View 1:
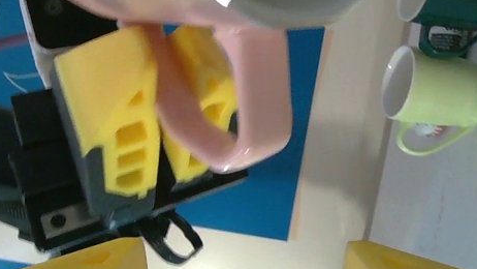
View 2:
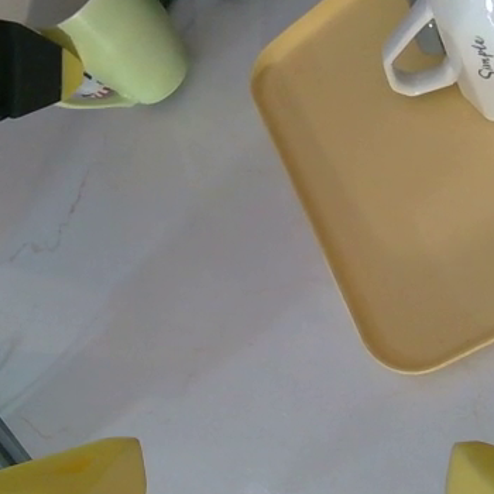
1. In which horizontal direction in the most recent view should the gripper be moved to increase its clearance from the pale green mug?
right
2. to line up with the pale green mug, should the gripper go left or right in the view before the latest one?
right
